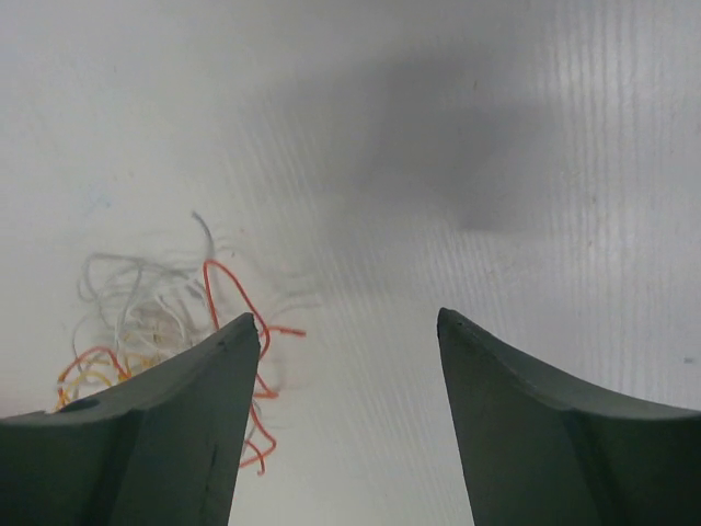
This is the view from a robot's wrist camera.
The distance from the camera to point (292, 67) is 18 cm.
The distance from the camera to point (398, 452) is 25 cm.
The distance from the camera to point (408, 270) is 20 cm.
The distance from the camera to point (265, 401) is 27 cm.
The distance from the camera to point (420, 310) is 21 cm.
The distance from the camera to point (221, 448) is 10 cm.
